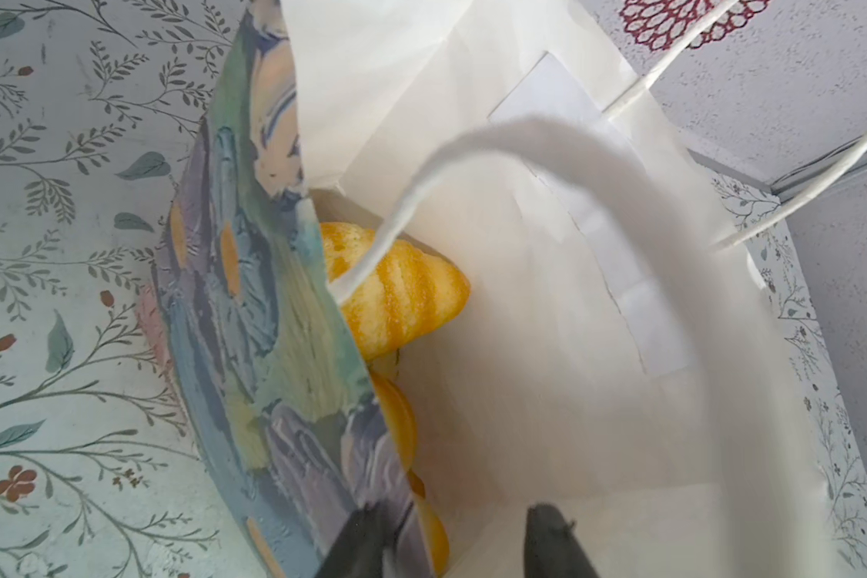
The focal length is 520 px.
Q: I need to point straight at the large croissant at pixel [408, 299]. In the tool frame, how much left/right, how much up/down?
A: left: 2.1 cm; down: 5.4 cm
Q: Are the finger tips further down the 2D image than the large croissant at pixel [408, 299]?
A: yes
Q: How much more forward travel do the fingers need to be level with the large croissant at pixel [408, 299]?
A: 15.8 cm
